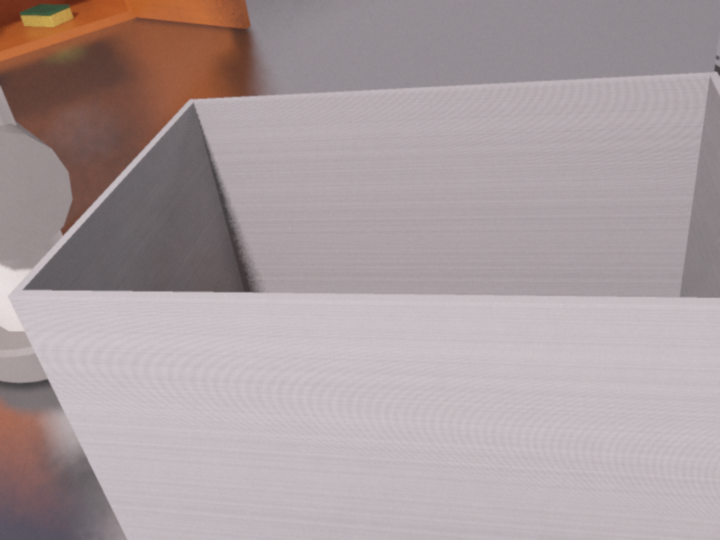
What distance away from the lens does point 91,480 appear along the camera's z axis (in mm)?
513

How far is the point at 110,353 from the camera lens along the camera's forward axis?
31.3 cm

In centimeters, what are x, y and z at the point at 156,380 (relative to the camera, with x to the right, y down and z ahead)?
(-8.6, 4.6, 31.7)

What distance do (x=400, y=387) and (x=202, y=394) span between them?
85mm

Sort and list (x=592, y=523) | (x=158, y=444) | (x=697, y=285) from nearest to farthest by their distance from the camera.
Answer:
1. (x=592, y=523)
2. (x=158, y=444)
3. (x=697, y=285)

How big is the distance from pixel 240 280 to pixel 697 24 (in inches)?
33.96

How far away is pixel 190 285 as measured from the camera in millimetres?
456

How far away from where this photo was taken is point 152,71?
4.017 feet

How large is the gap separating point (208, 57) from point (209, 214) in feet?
2.769

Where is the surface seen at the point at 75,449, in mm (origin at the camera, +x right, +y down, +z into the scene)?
(-204, 128, 539)

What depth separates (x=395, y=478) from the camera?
1.065ft

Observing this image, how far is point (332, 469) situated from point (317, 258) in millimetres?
206

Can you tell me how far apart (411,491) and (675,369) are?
4.94 inches

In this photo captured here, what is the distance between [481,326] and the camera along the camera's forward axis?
26.7 centimetres

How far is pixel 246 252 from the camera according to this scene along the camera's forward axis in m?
0.519

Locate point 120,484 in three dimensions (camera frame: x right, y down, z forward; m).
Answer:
(-0.117, 0.105, 0.367)

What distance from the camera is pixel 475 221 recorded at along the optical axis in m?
0.470

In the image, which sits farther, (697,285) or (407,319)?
(697,285)

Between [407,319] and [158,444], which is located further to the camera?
[158,444]

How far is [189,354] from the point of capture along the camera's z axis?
0.998ft

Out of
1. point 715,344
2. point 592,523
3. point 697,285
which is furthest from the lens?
point 697,285

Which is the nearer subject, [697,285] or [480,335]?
[480,335]

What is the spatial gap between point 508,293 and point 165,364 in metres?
0.260
